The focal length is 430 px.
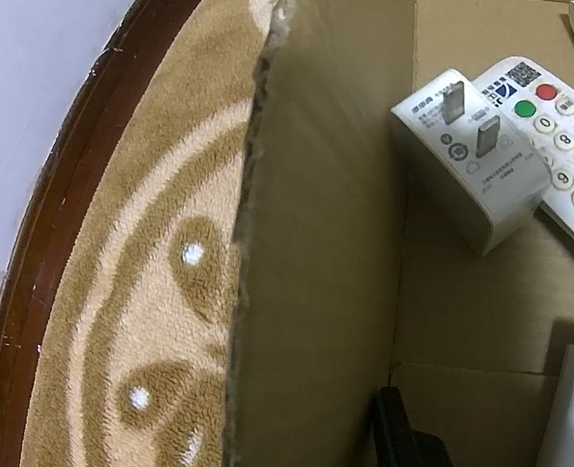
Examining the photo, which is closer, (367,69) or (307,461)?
(307,461)

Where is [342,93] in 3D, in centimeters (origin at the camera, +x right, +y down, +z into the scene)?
(1.1, -2.8, 8.2)

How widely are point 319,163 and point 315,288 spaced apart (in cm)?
2.1

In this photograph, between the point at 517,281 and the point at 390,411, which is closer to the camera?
the point at 390,411

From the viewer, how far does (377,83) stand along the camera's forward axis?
0.106 metres

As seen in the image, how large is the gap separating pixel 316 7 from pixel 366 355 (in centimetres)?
8.2

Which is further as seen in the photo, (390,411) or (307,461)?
(390,411)

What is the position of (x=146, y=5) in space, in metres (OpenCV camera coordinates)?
(-0.362, -0.580, 0.925)

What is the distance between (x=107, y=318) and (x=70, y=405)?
60 mm

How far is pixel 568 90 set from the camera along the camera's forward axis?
117 mm

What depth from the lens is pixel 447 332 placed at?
0.128 metres

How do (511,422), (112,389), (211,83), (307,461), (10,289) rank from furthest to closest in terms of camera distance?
1. (10,289)
2. (211,83)
3. (112,389)
4. (511,422)
5. (307,461)

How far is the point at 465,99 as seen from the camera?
0.103 metres

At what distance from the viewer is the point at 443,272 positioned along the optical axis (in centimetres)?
13.3

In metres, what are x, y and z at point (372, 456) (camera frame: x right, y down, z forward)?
(0.026, 0.069, 0.117)

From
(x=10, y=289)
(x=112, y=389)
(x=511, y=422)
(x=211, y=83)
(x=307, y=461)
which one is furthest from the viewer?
(x=10, y=289)

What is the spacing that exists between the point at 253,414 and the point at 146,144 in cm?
21.3

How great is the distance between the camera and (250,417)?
0.176 ft

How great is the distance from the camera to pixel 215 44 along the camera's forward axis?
24.3 centimetres

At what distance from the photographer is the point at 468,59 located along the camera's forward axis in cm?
15.2

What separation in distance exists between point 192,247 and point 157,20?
992 millimetres

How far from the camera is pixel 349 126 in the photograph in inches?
3.41

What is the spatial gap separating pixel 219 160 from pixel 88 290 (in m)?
0.105
